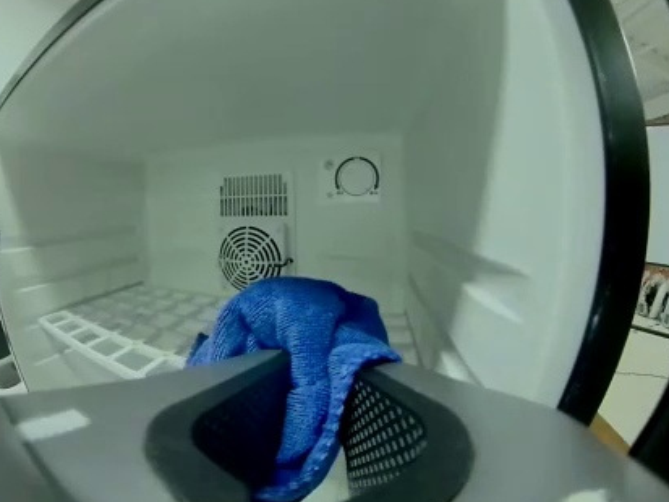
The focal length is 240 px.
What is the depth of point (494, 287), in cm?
6.8
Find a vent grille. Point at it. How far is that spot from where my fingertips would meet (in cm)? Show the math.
Where the fingertips would meet: at (302, 346), depth ~ 10.7 cm
Vent grille: at (259, 195), depth ~ 27.8 cm
Forward = object depth - fingertip depth = 27.8 - 10.7 = 17.1 cm
Right of the fingertips ~ -6.0 cm
Down from the fingertips ~ -9.5 cm
Straight-line distance = sqrt(forward**2 + right**2 + down**2) = sqrt(17.1**2 + (-6.0)**2 + (-9.5)**2) = 20.5 cm
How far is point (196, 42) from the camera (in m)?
0.097
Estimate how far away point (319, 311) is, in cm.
10.2
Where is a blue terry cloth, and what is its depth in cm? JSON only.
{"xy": [332, 332], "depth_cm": 9.9}
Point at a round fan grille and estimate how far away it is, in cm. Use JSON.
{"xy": [250, 255], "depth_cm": 27.3}
